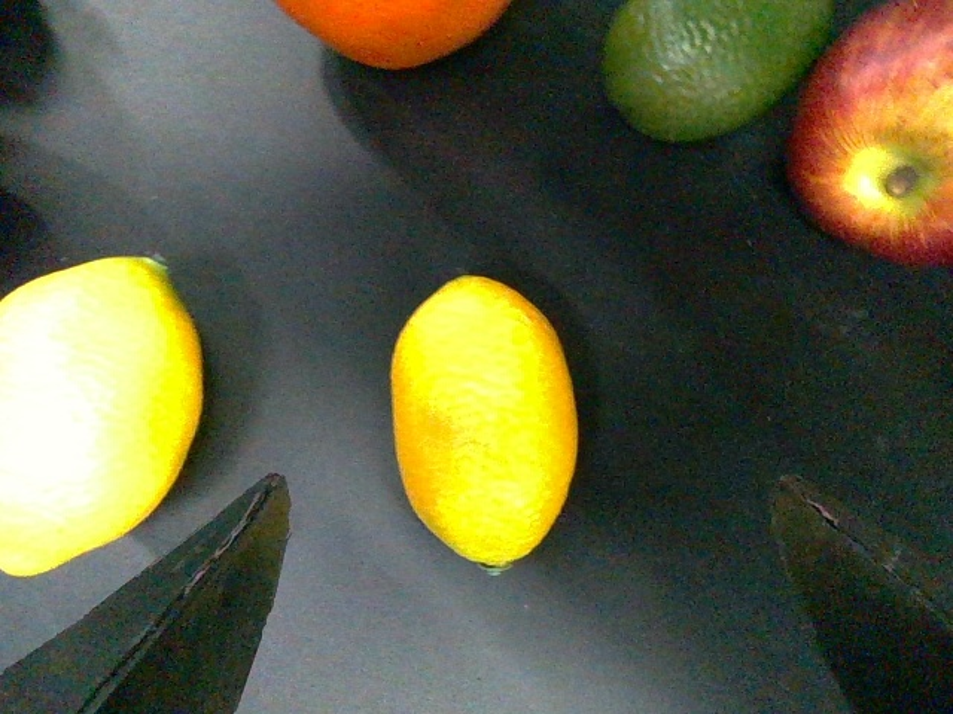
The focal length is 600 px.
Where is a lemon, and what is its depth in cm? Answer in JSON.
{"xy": [486, 421], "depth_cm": 15.2}
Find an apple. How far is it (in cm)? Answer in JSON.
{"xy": [879, 133], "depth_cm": 15.9}
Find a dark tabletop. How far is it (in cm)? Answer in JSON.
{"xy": [298, 223], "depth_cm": 21.5}
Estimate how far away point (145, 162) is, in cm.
22.0
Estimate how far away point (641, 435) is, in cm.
19.7
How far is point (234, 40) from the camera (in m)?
0.228
